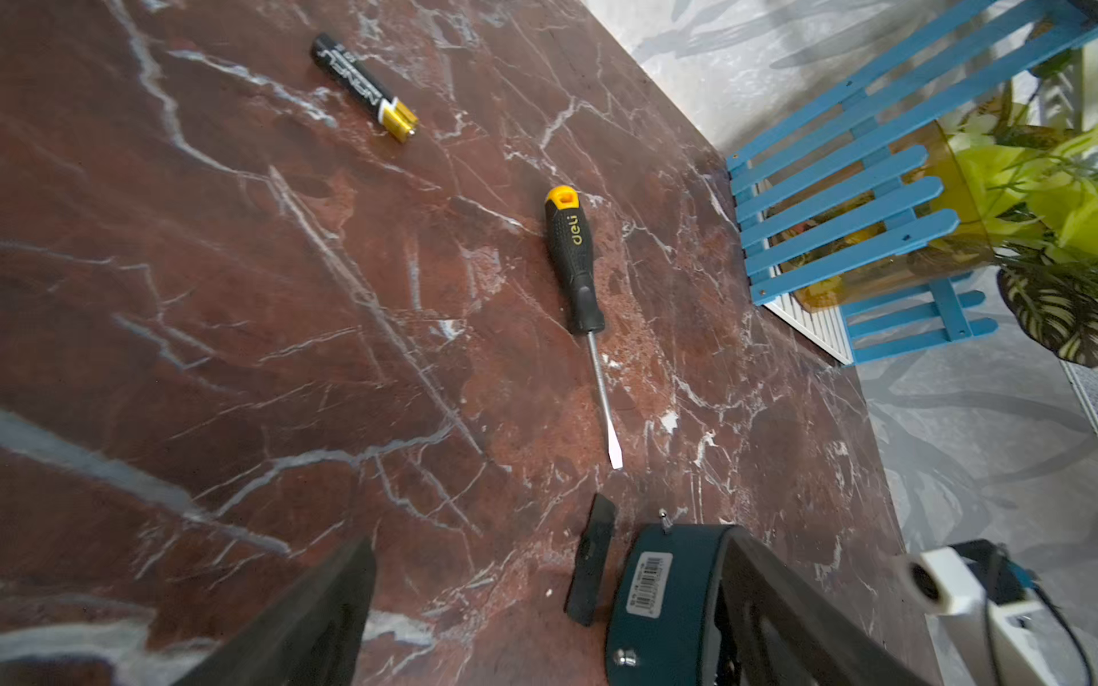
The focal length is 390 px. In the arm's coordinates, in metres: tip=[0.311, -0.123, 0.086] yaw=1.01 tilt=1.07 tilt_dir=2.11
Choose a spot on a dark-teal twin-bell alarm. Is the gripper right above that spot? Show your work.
Dark-teal twin-bell alarm: at (683, 629)
Going straight down, the gripper lands at: (423, 548)
Offset right in the image ≈ 0.104 m
Offset up in the image ≈ -0.032 m
Image right, in the arm's axes = (cos(yaw), sin(yaw)) = (cos(1.01), sin(1.01)) = (0.532, 0.847)
Image up, in the arm's axes = (-sin(yaw), cos(yaw)) = (-0.847, 0.532)
Move = offset right * image right + offset up * image up = 0.104 * (0.532, 0.847) + (-0.032) * (-0.847, 0.532) = (0.082, 0.071) m
New position = tip + move = (0.311, -0.123) + (0.082, 0.071) = (0.393, -0.052) m
Distance to move = sqrt(0.082^2 + 0.071^2) = 0.108 m
Lined up (within 0.02 m)? 0.108 >= 0.02, so no
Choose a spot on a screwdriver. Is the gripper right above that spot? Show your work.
Screwdriver: at (574, 260)
Going straight down, the gripper lands at: (423, 548)
Offset right in the image ≈ 0.066 m
Offset up in the image ≈ 0.143 m
Image right, in the arm's axes = (cos(yaw), sin(yaw)) = (cos(1.01), sin(1.01)) = (0.532, 0.847)
Image up, in the arm's axes = (-sin(yaw), cos(yaw)) = (-0.847, 0.532)
Move = offset right * image right + offset up * image up = 0.066 * (0.532, 0.847) + 0.143 * (-0.847, 0.532) = (-0.086, 0.132) m
New position = tip + move = (0.311, -0.123) + (-0.086, 0.132) = (0.225, 0.009) m
Distance to move = sqrt((-0.086)^2 + 0.132^2) = 0.158 m
Lined up (within 0.02 m)? 0.158 >= 0.02, so no
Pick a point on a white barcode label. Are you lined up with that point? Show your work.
White barcode label: at (648, 582)
Going straight down, the gripper lands at: (423, 548)
Offset right in the image ≈ 0.109 m
Offset up in the image ≈ -0.016 m
Image right, in the arm's axes = (cos(yaw), sin(yaw)) = (cos(1.01), sin(1.01)) = (0.532, 0.847)
Image up, in the arm's axes = (-sin(yaw), cos(yaw)) = (-0.847, 0.532)
Move = offset right * image right + offset up * image up = 0.109 * (0.532, 0.847) + (-0.016) * (-0.847, 0.532) = (0.072, 0.084) m
New position = tip + move = (0.311, -0.123) + (0.072, 0.084) = (0.383, -0.039) m
Distance to move = sqrt(0.072^2 + 0.084^2) = 0.111 m
Lined up (within 0.02 m)? 0.111 >= 0.02, so no
